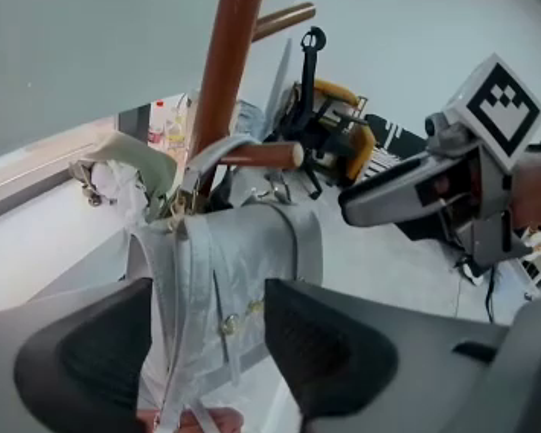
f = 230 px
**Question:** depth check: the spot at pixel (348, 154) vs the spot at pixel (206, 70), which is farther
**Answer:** the spot at pixel (348, 154)

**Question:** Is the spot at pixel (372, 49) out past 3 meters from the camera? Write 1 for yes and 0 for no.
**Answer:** 0

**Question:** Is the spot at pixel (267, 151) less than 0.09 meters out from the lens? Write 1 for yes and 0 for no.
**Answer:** 0

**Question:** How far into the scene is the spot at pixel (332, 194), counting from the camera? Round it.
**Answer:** about 2.1 meters

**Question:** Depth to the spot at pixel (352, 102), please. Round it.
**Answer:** about 2.0 meters

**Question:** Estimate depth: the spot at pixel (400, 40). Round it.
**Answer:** about 1.8 meters

